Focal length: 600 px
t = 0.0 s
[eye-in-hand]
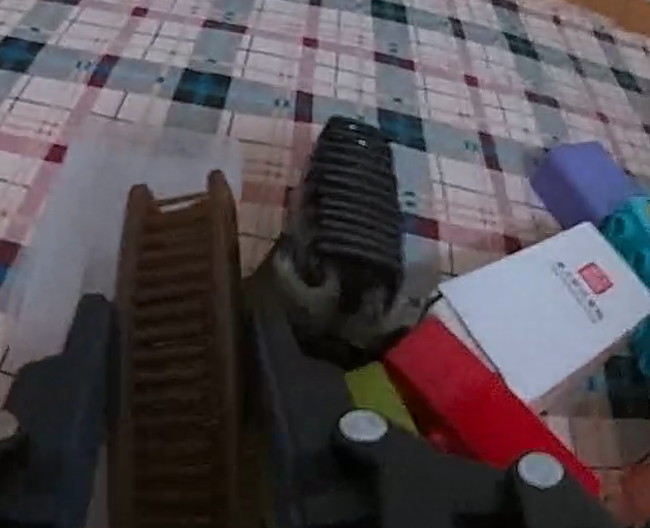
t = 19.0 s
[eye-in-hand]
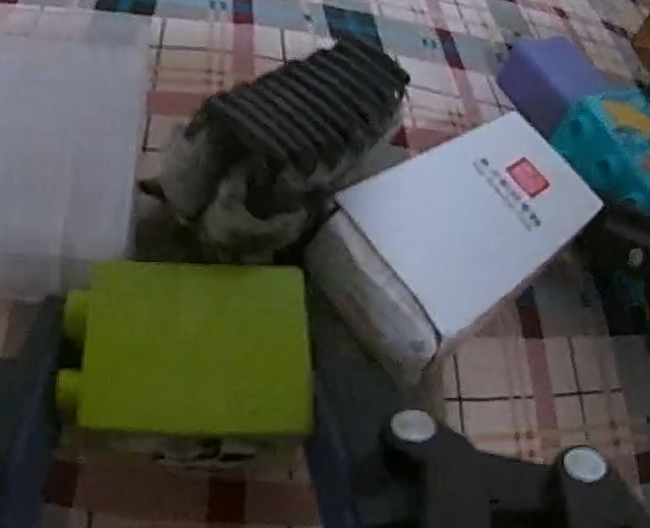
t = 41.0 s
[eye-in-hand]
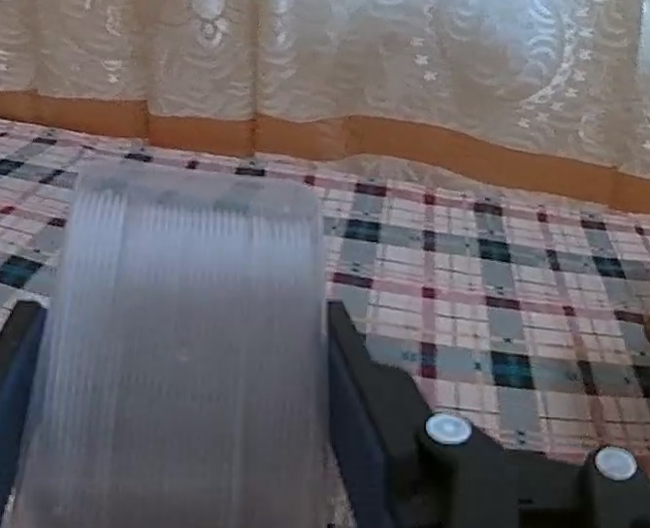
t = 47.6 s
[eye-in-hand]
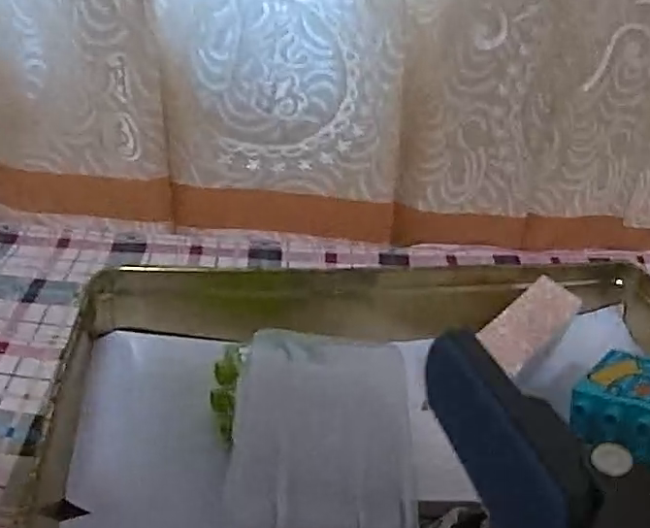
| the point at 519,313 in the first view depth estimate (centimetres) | 16.0 |
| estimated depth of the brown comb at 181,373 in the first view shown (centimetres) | 10.3 |
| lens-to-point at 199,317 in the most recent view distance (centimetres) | 26.2 |
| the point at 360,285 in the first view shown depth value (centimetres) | 12.8 |
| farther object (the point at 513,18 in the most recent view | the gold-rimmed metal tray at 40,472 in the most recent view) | point at 513,18 in the most recent view |
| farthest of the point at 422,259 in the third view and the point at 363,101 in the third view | point at 363,101 in the third view |
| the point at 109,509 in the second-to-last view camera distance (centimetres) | 8.9 |
